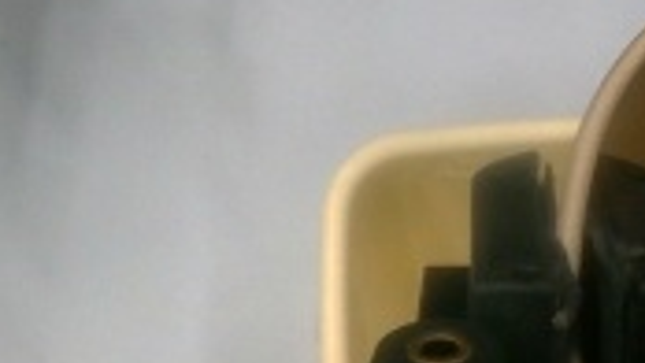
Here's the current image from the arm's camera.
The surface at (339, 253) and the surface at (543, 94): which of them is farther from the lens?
surface at (543, 94)
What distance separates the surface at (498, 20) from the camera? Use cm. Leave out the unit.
43.0
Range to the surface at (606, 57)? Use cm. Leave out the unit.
42.0
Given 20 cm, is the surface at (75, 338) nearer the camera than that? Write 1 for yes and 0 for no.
0
